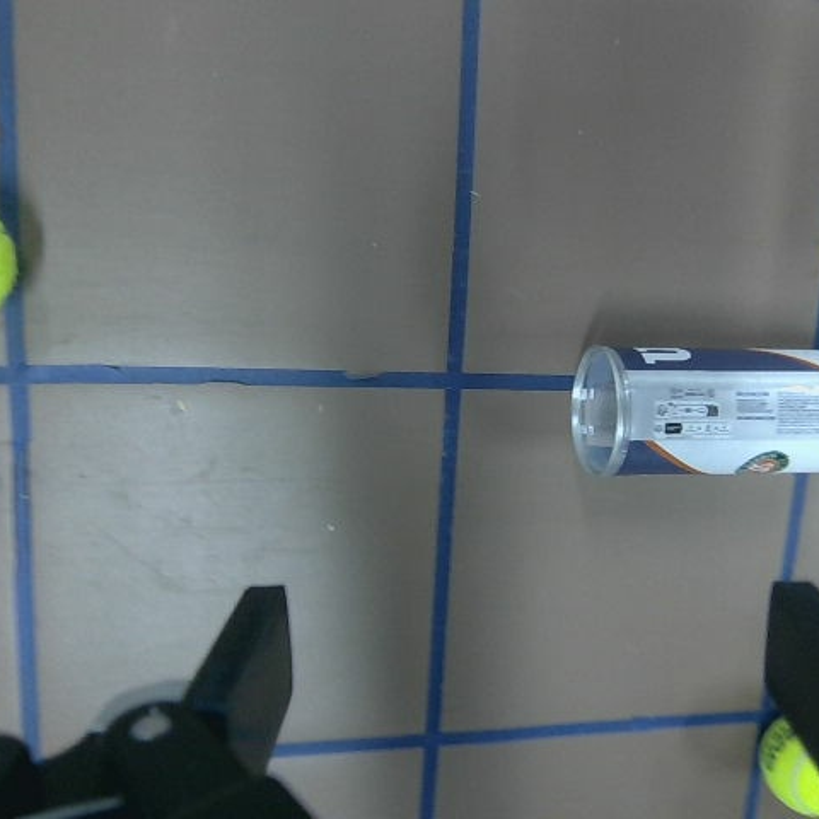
How far apart are the jaw tips and the can located at <746, 415>?
Answer:
Something like 12.3 inches.
